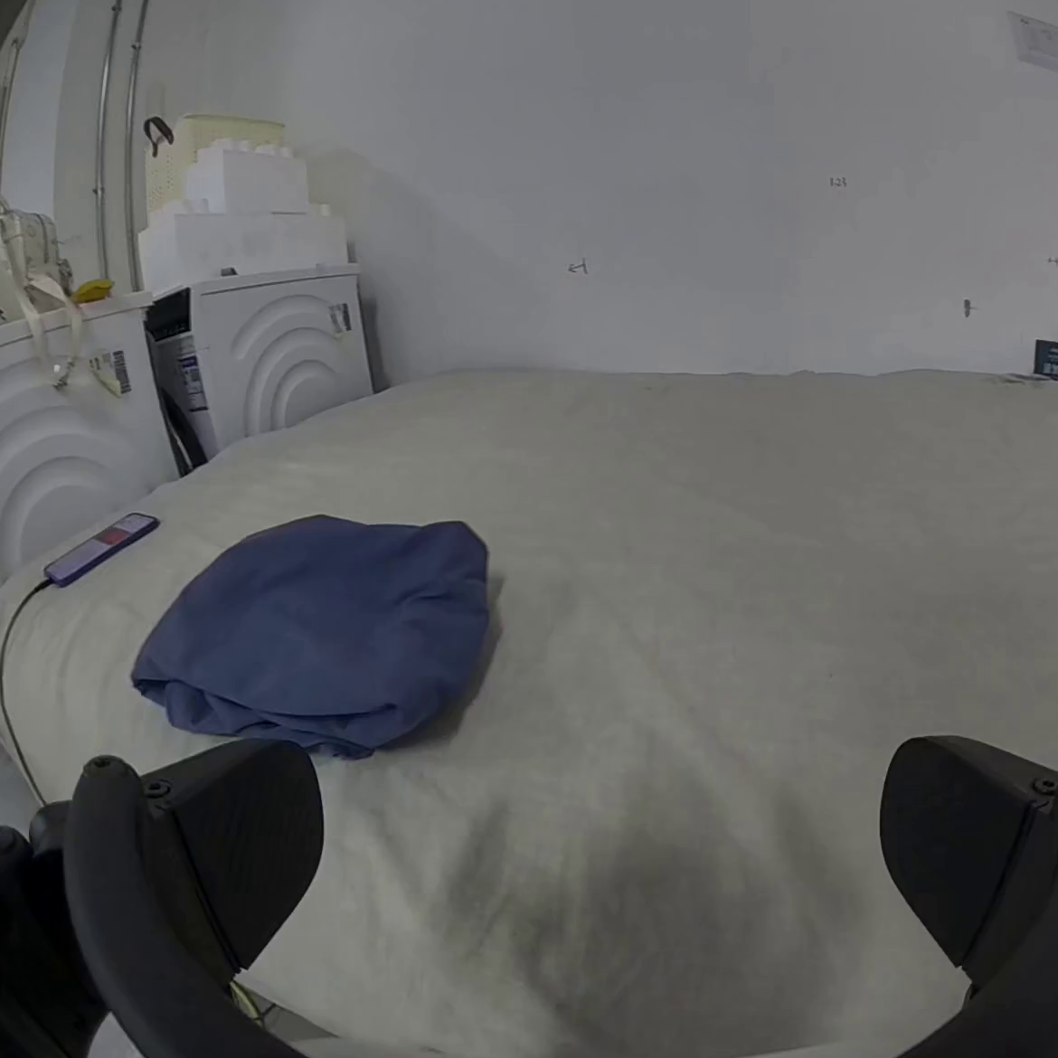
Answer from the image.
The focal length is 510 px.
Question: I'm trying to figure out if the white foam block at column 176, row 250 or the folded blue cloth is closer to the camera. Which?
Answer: The folded blue cloth

